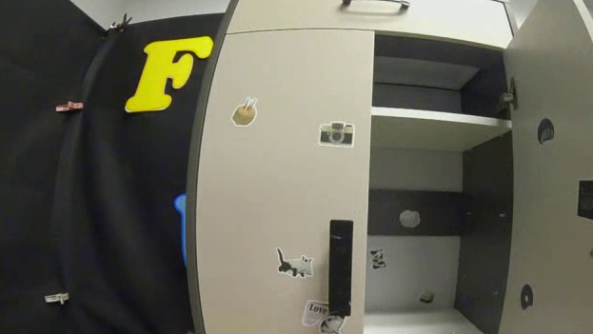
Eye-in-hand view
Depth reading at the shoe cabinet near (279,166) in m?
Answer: 0.432
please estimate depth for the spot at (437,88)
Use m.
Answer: 0.692
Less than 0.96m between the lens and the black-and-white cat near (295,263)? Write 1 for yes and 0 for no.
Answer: 1
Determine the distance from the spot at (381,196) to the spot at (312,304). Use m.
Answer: 0.376
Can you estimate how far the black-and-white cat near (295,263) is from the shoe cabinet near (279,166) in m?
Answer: 0.156
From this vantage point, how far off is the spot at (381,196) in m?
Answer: 0.692
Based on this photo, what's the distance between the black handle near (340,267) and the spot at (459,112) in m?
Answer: 0.563
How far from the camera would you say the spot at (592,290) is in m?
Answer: 0.165
